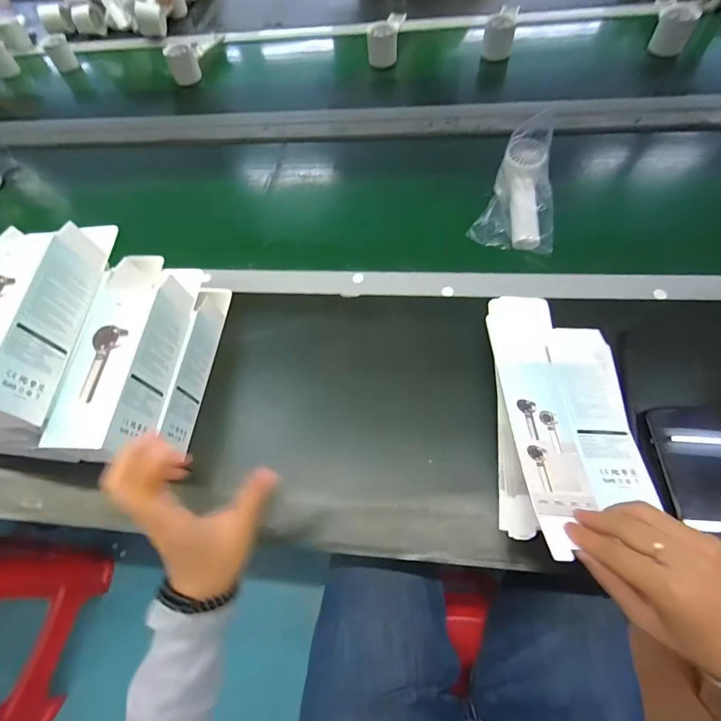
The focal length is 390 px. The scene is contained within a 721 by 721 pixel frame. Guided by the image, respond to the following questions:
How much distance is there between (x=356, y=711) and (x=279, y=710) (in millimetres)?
331

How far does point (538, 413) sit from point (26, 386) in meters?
0.453

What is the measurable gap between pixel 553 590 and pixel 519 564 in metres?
0.203

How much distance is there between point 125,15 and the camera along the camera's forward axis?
0.968 meters

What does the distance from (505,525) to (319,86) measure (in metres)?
1.024

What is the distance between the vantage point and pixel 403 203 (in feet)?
2.126

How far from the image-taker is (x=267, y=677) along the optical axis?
655mm

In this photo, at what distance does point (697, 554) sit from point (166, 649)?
36.3 centimetres

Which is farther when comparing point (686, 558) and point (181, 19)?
point (181, 19)

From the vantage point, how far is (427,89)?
1.352m

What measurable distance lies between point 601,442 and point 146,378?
43.6 centimetres

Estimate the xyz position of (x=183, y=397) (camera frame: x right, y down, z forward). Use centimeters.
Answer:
(-19.2, 4.0, 42.2)

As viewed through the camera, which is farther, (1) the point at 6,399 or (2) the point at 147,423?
(2) the point at 147,423

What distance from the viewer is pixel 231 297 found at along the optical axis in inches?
20.59

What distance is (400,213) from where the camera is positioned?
0.647 m

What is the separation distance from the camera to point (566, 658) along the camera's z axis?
0.438 metres

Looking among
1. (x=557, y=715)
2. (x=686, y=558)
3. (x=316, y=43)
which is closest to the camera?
(x=686, y=558)

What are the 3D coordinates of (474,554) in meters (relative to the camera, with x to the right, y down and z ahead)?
(0.109, 0.185, 0.370)

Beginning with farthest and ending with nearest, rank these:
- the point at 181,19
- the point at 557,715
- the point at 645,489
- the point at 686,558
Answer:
the point at 181,19, the point at 557,715, the point at 645,489, the point at 686,558

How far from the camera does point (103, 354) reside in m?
0.360

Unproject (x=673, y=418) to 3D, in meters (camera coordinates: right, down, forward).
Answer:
(0.321, 0.060, 0.398)

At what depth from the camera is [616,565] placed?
0.269 m

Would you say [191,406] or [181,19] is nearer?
[191,406]
